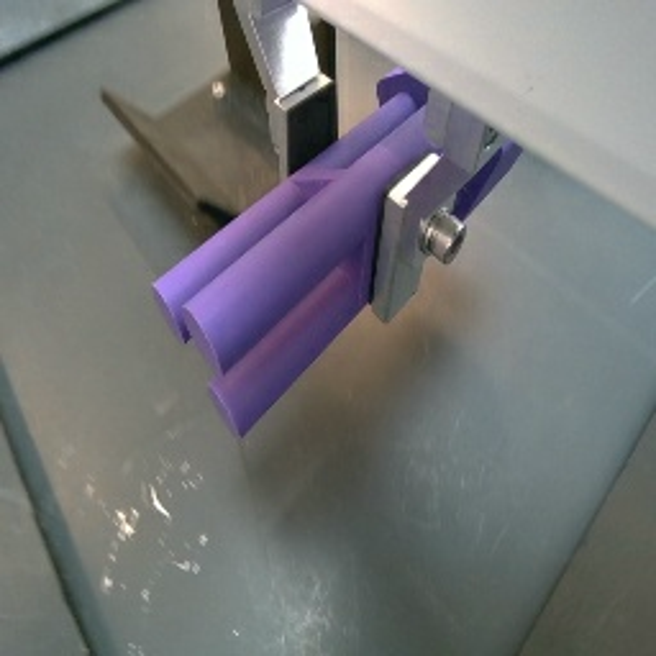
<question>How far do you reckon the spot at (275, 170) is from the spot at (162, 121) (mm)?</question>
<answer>100 mm</answer>
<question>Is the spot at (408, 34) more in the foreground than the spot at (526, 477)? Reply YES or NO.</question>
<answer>YES</answer>
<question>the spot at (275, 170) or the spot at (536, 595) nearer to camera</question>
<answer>the spot at (536, 595)</answer>
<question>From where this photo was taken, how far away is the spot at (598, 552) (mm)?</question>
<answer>148 mm</answer>
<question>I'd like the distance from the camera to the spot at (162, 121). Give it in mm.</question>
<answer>295 mm</answer>
